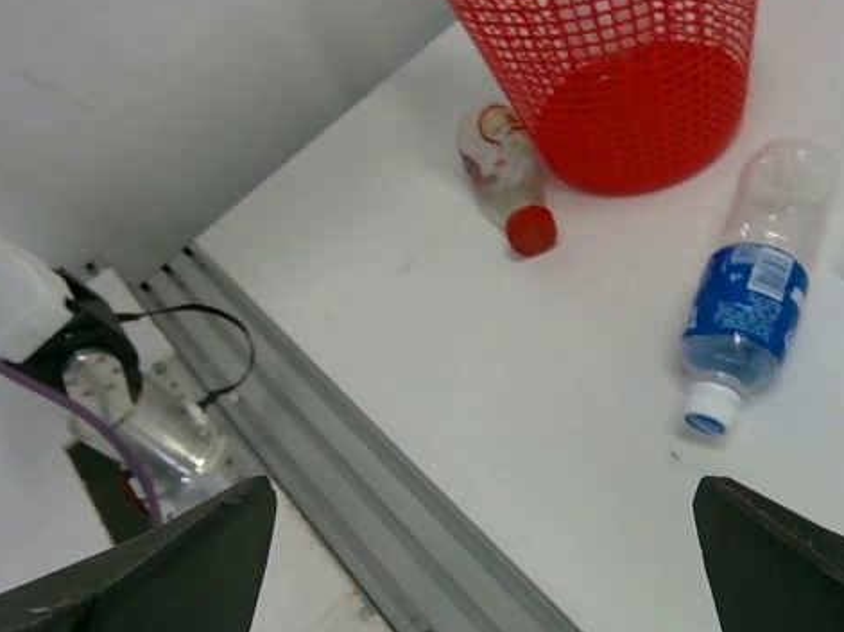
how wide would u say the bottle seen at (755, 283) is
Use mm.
62

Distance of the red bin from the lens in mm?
455

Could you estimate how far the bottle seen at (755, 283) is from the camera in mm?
420

